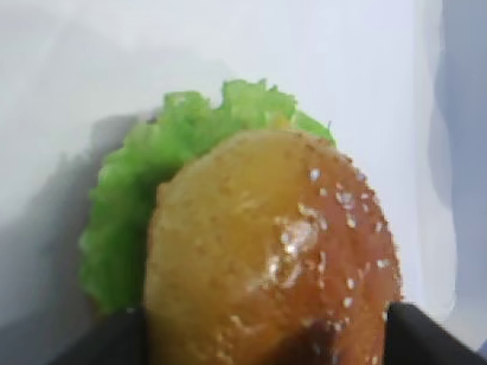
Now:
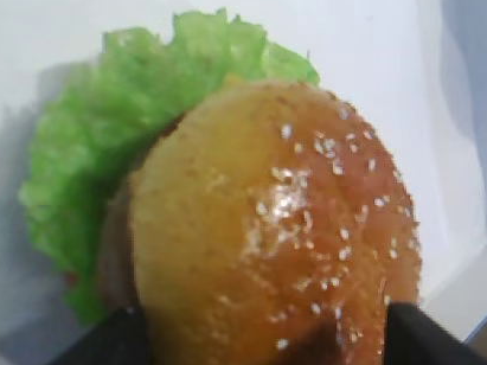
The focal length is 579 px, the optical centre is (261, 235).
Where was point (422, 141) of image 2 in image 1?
[408, 206]
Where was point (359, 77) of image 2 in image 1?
[361, 144]
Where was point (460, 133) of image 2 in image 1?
[440, 200]
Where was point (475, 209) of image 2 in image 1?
[448, 271]
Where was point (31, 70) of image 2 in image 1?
[86, 120]
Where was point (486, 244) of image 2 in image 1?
[455, 305]
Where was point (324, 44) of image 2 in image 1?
[334, 112]
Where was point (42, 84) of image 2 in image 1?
[94, 133]
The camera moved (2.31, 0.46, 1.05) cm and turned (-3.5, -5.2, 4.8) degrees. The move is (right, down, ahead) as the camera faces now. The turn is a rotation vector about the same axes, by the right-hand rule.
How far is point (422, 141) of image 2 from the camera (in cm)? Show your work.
Same point in image 1: (408, 206)
Lens distortion: small
Corrected for the turn = (408, 206) rotated by (3.5, 5.2, -4.8) degrees = (462, 154)
Shift in x = 462 - 422 = 40 px
Pixels from centre = 462 - 261 = 201 px
Depth = (focal length * move right - pixels from centre * move ahead) / shift = (579 * 2.31 - 201 * 1.05) / 40 = (1337.49 - 211.05) / 40 = 1126.44 / 40 = 28.2 cm
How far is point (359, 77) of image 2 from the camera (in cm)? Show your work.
Same point in image 1: (361, 144)
Lens distortion: small
Corrected for the turn = (361, 144) rotated by (3.5, 5.2, -4.8) degrees = (408, 95)
Shift in x = 408 - 359 = 49 px
Pixels from centre = 408 - 261 = 147 px
Depth = (focal length * move right - pixels from centre * move ahead) / shift = (579 * 2.31 - 147 * 1.05) / 49 = (1337.49 - 154.35) / 49 = 1183.14 / 49 = 24.1 cm
